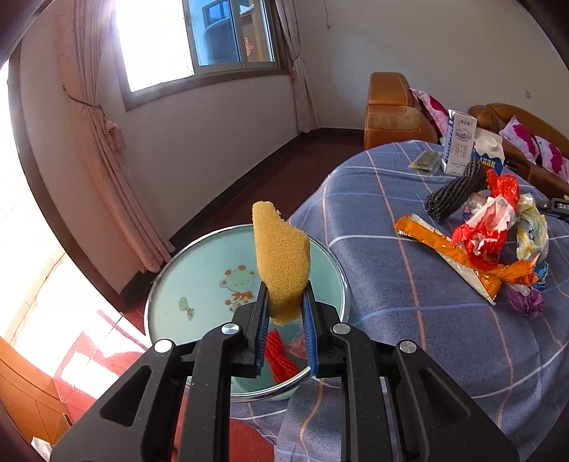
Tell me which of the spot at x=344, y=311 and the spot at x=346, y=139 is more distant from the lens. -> the spot at x=346, y=139
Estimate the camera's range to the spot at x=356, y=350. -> 6.5 centimeters
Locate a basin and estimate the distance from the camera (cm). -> x=185, y=284, 27.7 centimeters
